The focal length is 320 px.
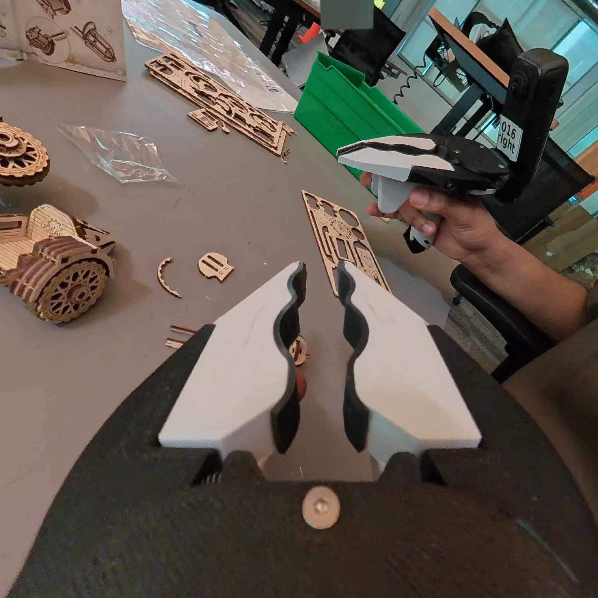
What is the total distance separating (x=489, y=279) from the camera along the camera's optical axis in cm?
37.2

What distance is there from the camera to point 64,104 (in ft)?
0.87

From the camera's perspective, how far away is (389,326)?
0.301 ft

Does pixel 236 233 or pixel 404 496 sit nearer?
pixel 404 496

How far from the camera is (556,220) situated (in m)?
3.33

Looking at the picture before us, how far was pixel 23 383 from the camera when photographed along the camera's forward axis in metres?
0.15

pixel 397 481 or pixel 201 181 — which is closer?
pixel 397 481

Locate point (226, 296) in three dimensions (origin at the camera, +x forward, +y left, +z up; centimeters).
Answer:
(23.3, 5.1, 0.3)

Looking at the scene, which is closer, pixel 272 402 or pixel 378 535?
pixel 378 535

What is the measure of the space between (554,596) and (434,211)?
1.033ft

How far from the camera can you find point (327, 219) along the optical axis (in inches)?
14.98

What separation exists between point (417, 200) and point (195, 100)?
0.945ft

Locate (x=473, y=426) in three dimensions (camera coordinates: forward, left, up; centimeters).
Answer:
(6.4, -3.7, -2.6)

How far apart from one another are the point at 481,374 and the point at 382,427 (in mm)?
30

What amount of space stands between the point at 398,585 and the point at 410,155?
29.7cm

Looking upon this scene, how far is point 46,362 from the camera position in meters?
0.16

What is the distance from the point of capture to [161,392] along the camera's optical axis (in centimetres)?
7.7
